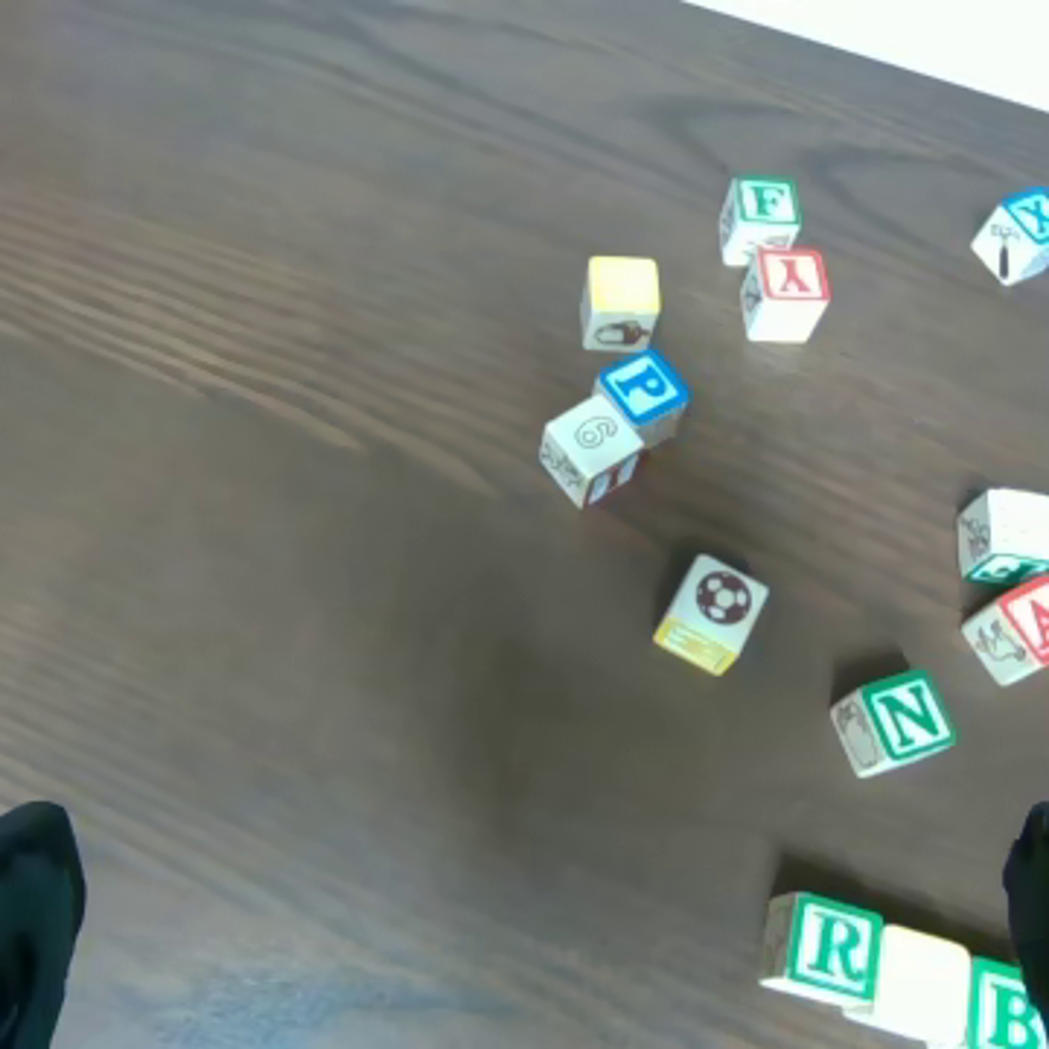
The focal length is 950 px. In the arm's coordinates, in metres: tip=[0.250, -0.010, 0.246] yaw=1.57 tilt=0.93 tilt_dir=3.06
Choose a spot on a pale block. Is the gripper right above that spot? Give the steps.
Pale block: pixel (592, 441)
Where the gripper would land: (447, 959)
Gap right in the picture ≈ 0.047 m
Gap up in the picture ≈ 0.190 m
Picture right, in the arm's axes = (cos(yaw), sin(yaw)) = (cos(1.57), sin(1.57)) = (0.001, 1.000)
Picture up, in the arm's axes = (-sin(yaw), cos(yaw)) = (-1.000, 0.001)
Move = gap right × picture right + gap up × picture up = 0.047 × (0.001, 1.000) + 0.190 × (-1.000, 0.001) = (-0.190, 0.047) m
Target = tip + move = (0.250, -0.010) + (-0.190, 0.047) = (0.060, 0.037) m
Length of the move = √((-0.190)² + 0.047²) = 0.196 m
Lined up (within 0.02 m)? 0.196 ≥ 0.02, so no
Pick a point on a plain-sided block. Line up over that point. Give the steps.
Plain-sided block: pixel (1006, 523)
Where the gripper would land: (447, 959)
Gap right in the picture ≈ 0.216 m
Gap up in the picture ≈ 0.163 m
Picture right, in the arm's axes = (cos(yaw), sin(yaw)) = (cos(1.57), sin(1.57)) = (0.001, 1.000)
Picture up, in the arm's axes = (-sin(yaw), cos(yaw)) = (-1.000, 0.001)
Move = gap right × picture right + gap up × picture up = 0.216 × (0.001, 1.000) + 0.163 × (-1.000, 0.001) = (-0.163, 0.216) m
Target = tip + move = (0.250, -0.010) + (-0.163, 0.216) = (0.087, 0.206) m
Length of the move = √((-0.163)² + 0.216²) = 0.271 m
Lined up before the move (within 0.02 m)? 0.271 ≥ 0.02, so no
